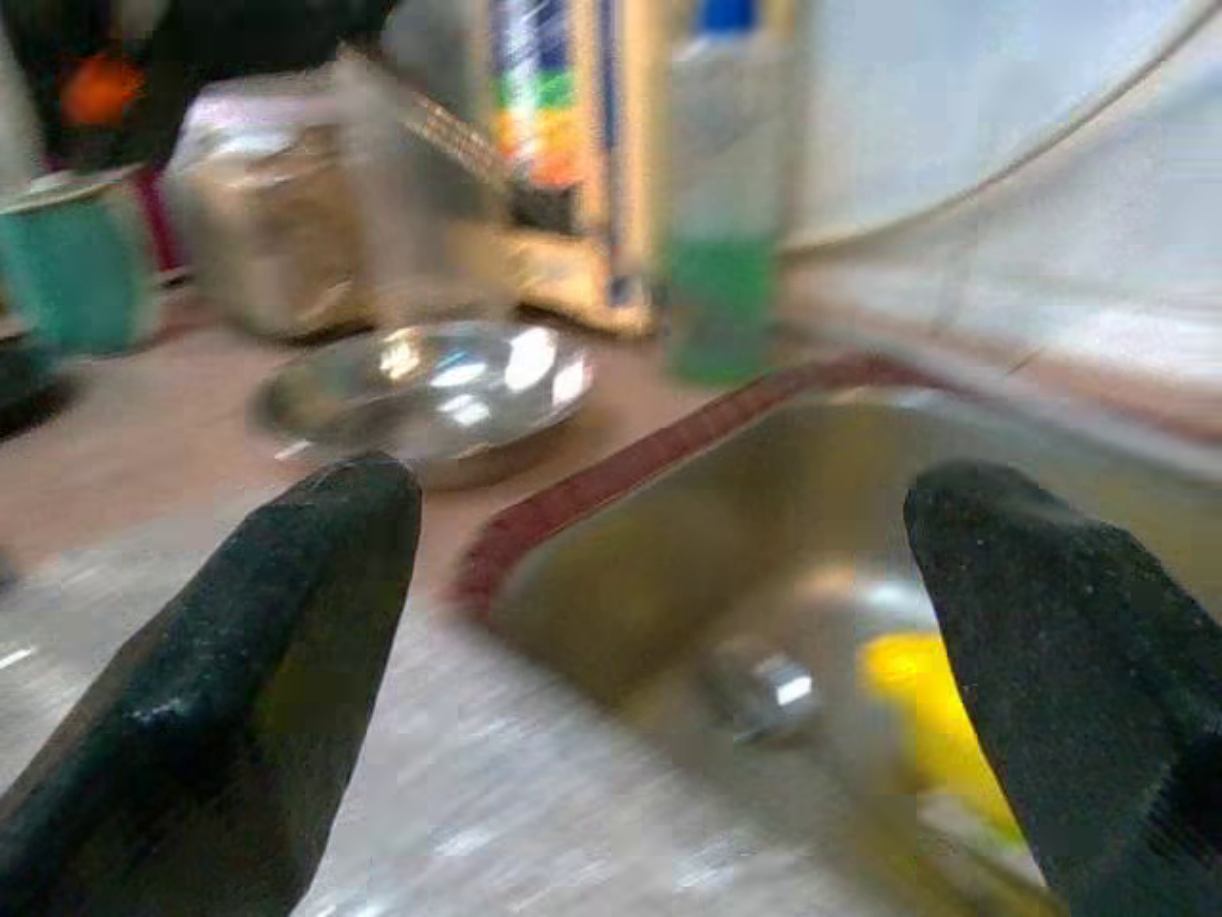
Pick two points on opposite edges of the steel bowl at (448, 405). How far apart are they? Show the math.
True span ≈ 15.2 cm
Edges: (252, 405), (579, 405)
Apparent span = 579 − 252 = 327 px
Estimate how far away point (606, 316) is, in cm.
46.5
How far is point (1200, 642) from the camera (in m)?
0.06
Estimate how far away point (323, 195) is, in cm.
46.1
